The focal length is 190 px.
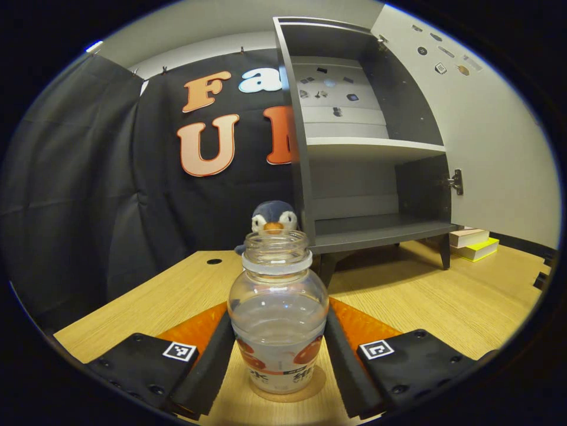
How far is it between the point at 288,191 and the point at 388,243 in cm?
51.6

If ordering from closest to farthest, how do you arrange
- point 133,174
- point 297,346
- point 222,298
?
point 297,346
point 222,298
point 133,174

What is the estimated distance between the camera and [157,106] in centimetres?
75.6

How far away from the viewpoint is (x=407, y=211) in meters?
0.526

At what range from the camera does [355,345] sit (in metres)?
0.071

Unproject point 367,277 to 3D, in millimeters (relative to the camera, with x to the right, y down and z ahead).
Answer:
(212, 183, 416)

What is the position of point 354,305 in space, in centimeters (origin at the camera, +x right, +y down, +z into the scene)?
(13.9, 20.1, 30.8)

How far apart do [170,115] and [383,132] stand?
1046 mm

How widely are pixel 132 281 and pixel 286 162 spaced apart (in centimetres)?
94.2

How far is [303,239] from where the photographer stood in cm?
10.4

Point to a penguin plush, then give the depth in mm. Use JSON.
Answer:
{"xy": [273, 215], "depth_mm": 386}

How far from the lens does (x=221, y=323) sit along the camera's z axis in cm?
10.0

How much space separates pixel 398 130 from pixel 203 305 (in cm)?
79.4

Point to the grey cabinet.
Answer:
(372, 225)

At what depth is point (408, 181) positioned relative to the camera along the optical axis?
49.9 centimetres

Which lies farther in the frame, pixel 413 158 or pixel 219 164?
pixel 219 164

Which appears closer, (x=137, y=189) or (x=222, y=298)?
(x=222, y=298)

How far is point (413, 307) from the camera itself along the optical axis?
9.64 inches

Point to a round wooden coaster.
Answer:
[287, 397]

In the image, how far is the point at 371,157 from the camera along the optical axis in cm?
43.7
